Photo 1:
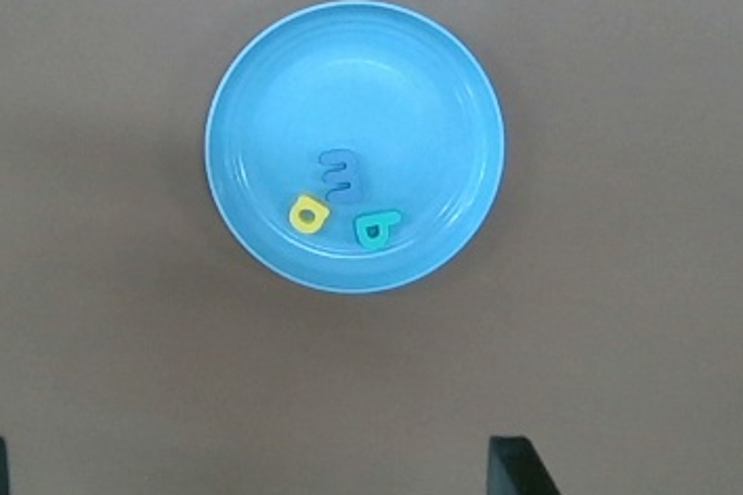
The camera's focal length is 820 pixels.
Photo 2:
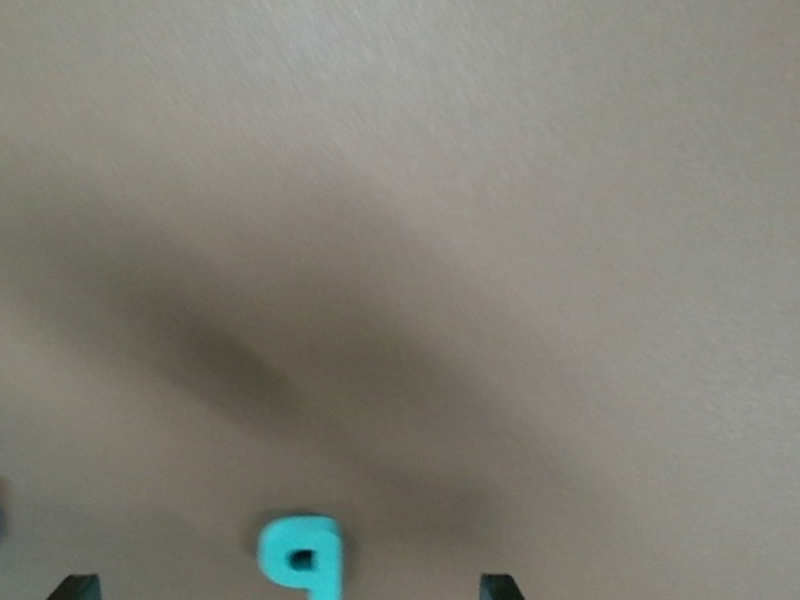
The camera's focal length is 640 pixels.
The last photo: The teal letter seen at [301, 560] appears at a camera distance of 8.5 inches.
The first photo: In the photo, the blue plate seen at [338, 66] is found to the right of the gripper.
